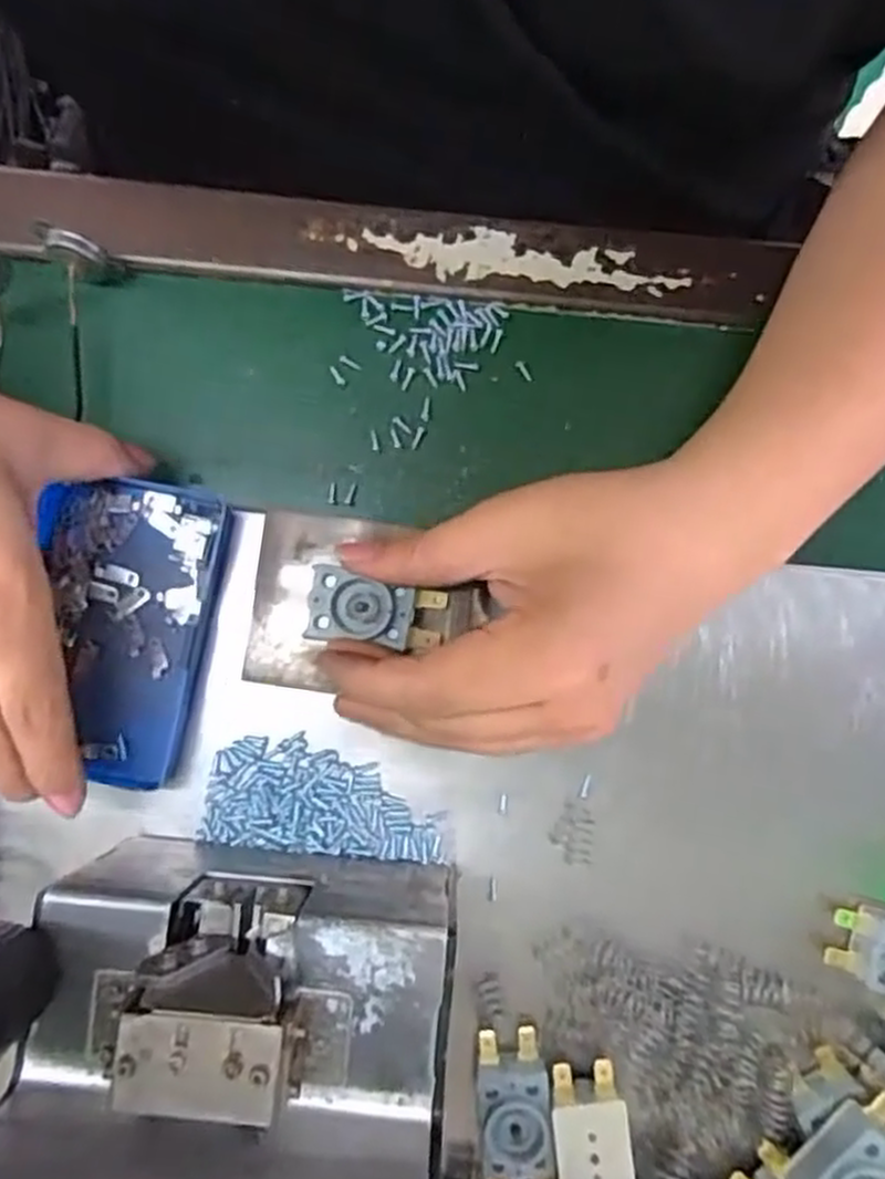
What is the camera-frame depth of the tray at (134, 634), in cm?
32.7
